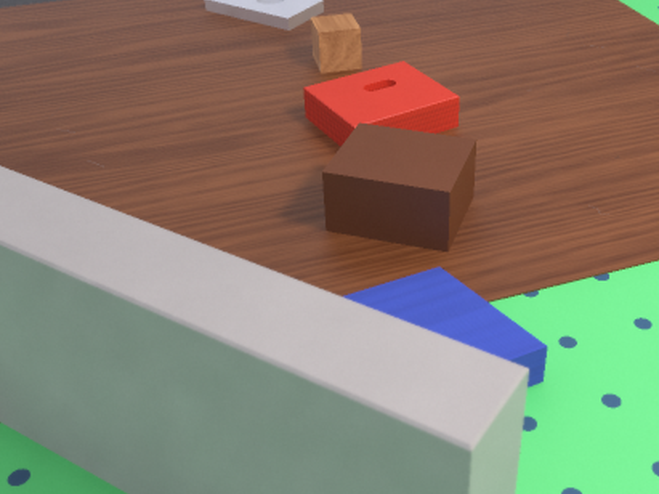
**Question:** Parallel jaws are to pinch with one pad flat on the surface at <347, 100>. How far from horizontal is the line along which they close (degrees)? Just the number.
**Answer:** 90

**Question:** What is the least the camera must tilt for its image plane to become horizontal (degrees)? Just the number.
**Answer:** 55

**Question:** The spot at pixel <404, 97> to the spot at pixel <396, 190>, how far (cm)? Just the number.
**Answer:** 11.0

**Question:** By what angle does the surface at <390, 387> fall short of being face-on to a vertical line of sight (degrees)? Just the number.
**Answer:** 0

